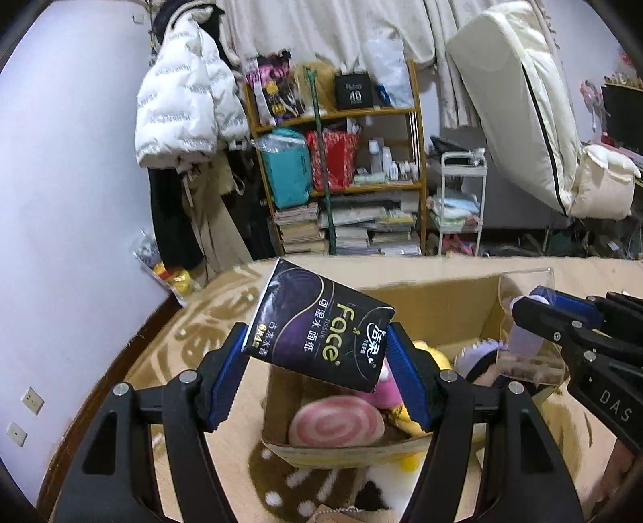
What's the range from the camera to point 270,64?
Approximately 74.1 centimetres
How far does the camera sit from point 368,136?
Approximately 110.7 centimetres
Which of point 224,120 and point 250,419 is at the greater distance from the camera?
Point 224,120
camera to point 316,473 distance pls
Approximately 18.0 centimetres
